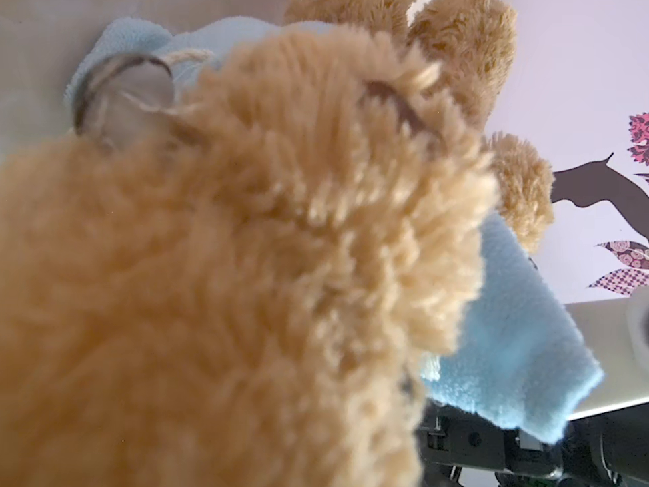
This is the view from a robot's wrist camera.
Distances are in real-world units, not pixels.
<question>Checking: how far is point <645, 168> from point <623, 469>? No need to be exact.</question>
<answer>Close to 21 inches.</answer>
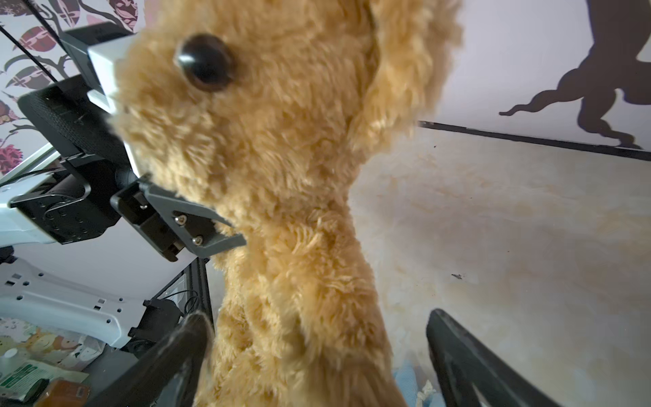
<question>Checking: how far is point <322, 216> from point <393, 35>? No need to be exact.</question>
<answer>Close to 3 inches.</answer>
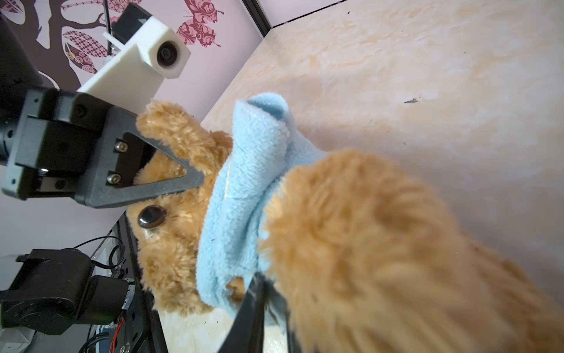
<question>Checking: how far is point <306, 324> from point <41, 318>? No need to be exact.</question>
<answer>Close to 15 inches.</answer>
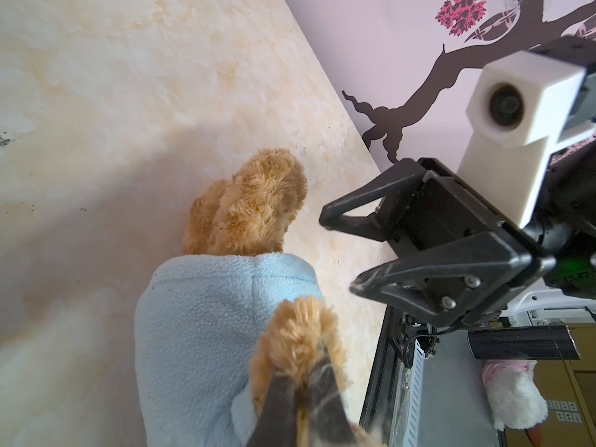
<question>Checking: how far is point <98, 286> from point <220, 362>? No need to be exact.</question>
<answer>Close to 5 inches.</answer>
